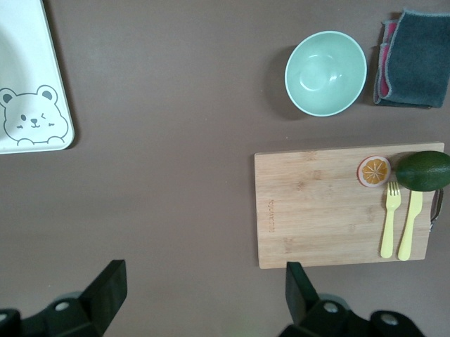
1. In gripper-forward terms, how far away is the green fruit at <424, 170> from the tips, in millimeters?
262mm.
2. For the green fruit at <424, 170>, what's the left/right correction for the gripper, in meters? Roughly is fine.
0.32m to the right.
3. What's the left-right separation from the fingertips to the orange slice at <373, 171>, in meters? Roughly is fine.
0.27m to the right.
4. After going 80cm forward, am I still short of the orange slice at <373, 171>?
No.
